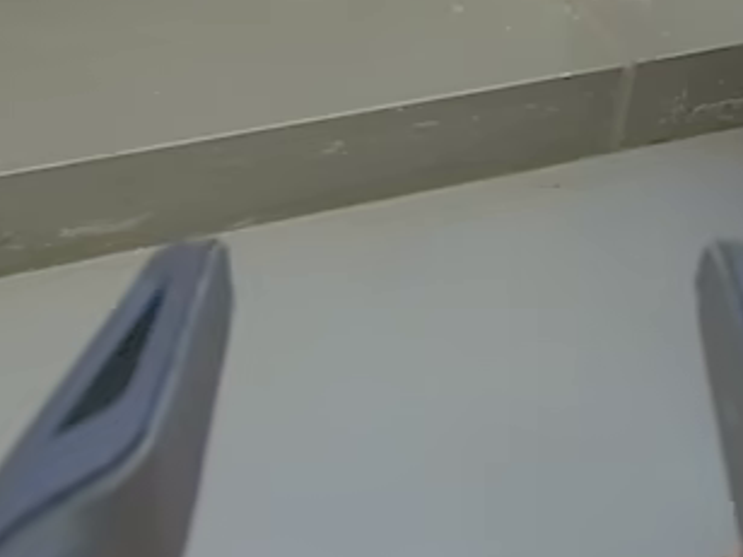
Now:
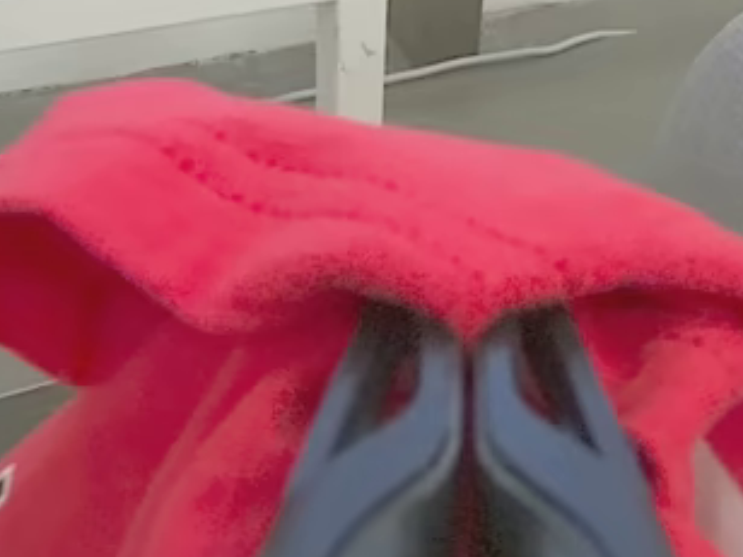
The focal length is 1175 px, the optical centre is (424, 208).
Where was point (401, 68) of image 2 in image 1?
out of view
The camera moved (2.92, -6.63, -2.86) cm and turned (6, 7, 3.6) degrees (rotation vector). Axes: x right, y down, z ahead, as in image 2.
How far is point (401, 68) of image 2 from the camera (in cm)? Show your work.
In image 1: out of view, so can't triangulate
Depth by eye ≈ 105.1 cm
